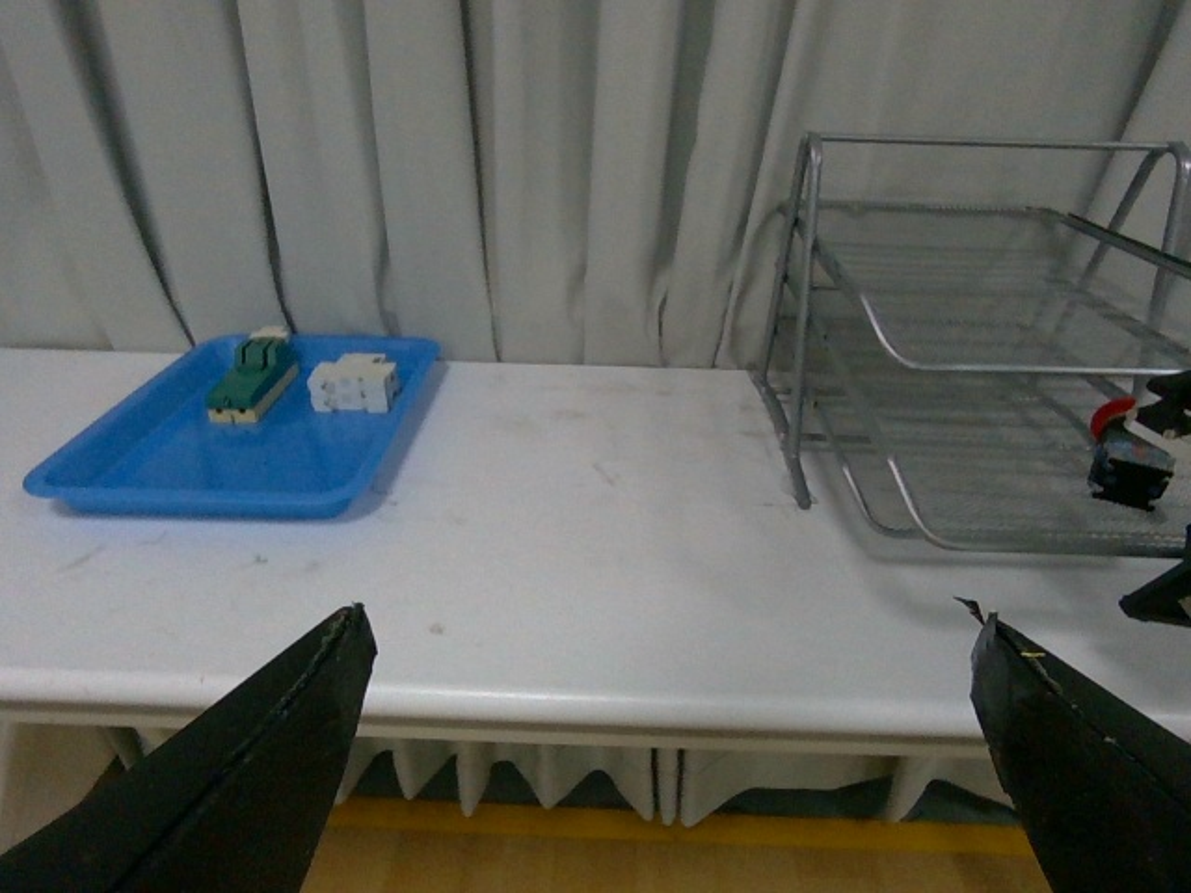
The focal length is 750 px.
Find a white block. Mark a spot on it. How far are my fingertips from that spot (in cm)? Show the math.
Where the fingertips would meet: pixel (659, 614), depth ≈ 10.2 cm
White block: pixel (356, 386), depth ≈ 70.0 cm
Ahead = object depth - fingertip depth = 70.0 - 10.2 = 59.8 cm
Right of the fingertips ≈ -23.4 cm
Down from the fingertips ≈ -8.9 cm
Straight-line distance = √(ahead² + right² + down²) = √(59.8² + (-23.4)² + (-8.9)²) = 64.8 cm
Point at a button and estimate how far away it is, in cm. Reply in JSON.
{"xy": [1121, 456], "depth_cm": 41.2}
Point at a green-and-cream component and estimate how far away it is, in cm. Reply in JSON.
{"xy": [252, 373], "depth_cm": 73.7}
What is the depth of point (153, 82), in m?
0.664
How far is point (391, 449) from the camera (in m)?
0.649
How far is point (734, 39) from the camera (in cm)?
60.4
